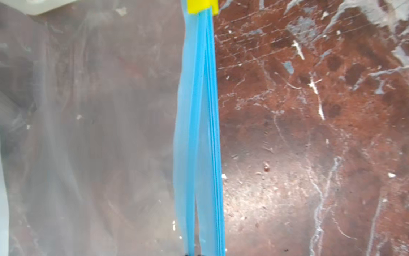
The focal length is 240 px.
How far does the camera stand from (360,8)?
0.159 m

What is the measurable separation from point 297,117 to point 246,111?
1.35 inches

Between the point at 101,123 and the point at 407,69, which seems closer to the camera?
the point at 101,123

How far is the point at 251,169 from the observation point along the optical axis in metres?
0.163

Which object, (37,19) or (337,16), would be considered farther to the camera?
(337,16)

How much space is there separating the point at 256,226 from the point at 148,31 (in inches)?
5.46

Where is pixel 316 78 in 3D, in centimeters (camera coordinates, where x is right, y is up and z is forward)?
(7.2, 3.0, 16.1)

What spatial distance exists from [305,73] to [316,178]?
0.217ft

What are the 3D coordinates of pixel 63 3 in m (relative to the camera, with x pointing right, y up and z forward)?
(-0.078, 0.064, 0.131)

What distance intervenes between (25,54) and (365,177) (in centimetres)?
23.1

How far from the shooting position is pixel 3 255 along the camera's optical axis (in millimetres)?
149

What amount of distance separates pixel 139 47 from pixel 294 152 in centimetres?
11.8

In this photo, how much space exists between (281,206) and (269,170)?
0.026 meters

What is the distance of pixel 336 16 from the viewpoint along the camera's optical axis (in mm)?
158

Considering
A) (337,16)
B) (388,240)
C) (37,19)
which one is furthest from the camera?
(388,240)

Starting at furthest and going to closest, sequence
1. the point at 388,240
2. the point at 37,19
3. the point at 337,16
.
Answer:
the point at 388,240 > the point at 337,16 > the point at 37,19

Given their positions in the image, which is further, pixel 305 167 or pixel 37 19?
pixel 305 167

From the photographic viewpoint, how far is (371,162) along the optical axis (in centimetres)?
17.3

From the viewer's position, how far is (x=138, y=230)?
0.158m

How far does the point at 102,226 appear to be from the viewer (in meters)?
0.155

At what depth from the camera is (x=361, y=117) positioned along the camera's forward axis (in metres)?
0.168

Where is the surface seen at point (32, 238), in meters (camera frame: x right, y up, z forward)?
(-0.111, -0.067, 0.150)

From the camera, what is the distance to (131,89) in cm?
14.7
